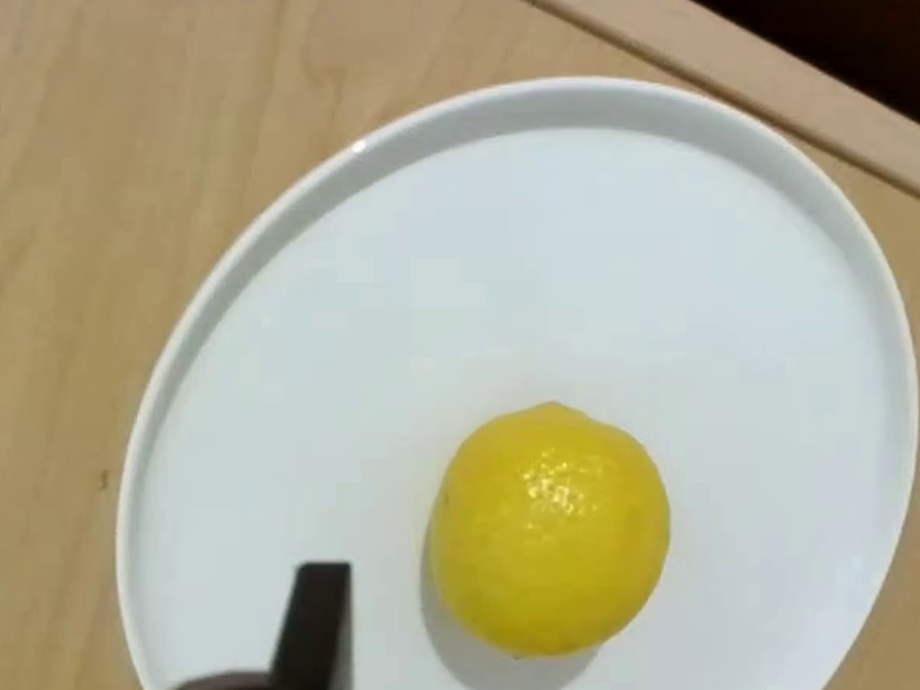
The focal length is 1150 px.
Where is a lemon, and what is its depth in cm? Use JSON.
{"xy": [547, 534], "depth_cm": 30.7}
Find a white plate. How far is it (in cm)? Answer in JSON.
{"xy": [575, 241], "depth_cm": 33.0}
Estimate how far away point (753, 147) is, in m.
0.33
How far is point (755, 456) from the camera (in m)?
0.37
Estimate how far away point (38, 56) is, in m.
0.27
